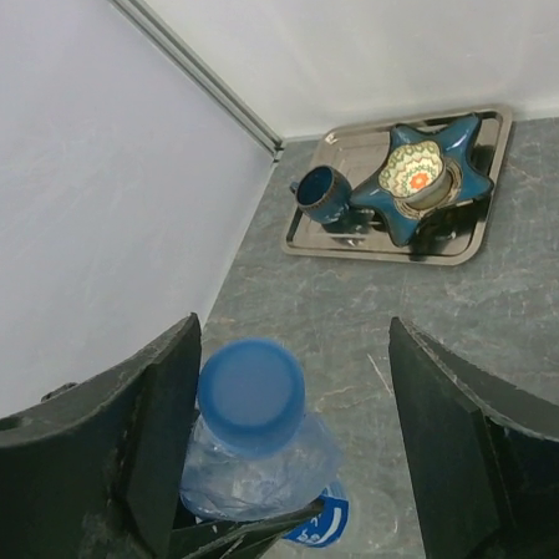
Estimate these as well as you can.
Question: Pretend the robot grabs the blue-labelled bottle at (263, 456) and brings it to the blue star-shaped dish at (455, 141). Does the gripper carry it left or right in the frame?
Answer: right

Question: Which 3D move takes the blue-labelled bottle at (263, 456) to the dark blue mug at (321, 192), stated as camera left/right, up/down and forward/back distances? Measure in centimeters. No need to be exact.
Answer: right by 4; up by 17; forward by 64

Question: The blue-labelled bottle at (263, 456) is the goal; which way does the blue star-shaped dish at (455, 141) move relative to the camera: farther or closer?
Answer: closer

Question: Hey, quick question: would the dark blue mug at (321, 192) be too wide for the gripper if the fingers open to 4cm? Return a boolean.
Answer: true

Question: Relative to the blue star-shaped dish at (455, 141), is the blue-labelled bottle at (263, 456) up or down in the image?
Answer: down

